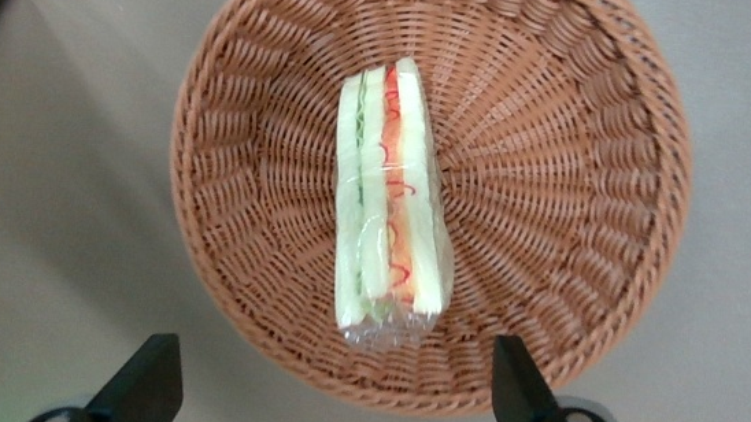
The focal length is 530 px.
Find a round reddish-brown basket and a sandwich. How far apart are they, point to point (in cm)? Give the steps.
Round reddish-brown basket: pixel (583, 44), depth ≈ 29.3 cm
Sandwich: pixel (388, 200), depth ≈ 27.0 cm
Offset across the image ≈ 13.8 cm
Depth offset = 29.3 - 27.0 = 2.3 cm
Total distance = √(offset across the image² + depth offset²) = √(13.8² + 2.3²) = 14.0 cm
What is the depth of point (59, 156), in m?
0.39
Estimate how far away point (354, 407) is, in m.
0.40
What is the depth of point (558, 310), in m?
0.33
